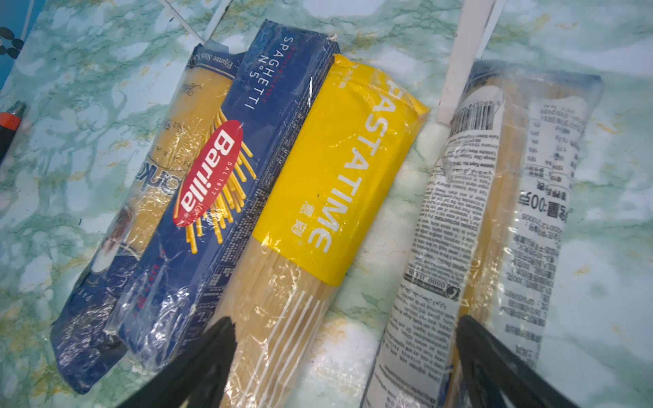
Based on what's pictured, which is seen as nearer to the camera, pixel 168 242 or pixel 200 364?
pixel 200 364

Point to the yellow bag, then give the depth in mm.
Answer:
[339,169], 160 mm

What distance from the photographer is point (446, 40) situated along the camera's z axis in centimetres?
19.6

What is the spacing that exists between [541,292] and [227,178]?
20.5cm

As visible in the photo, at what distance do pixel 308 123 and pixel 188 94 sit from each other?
0.124 metres

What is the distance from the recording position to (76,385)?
0.562 ft

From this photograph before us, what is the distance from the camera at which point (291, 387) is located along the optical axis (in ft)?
0.490

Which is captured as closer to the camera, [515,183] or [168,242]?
[515,183]

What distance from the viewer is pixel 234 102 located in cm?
18.4

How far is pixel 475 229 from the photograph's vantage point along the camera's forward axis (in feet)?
0.419

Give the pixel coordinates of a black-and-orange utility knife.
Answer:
(9,123)

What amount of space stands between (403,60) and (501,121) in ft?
0.337

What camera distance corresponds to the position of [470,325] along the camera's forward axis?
83 mm

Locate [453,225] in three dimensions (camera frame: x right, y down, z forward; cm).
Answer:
(6.3, 1.5, 13.2)

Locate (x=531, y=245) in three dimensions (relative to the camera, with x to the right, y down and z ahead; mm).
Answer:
(99, 24, 122)

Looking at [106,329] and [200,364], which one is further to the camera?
[106,329]

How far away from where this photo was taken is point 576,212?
14.7 centimetres

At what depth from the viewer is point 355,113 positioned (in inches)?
6.60

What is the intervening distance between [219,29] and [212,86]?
113 mm
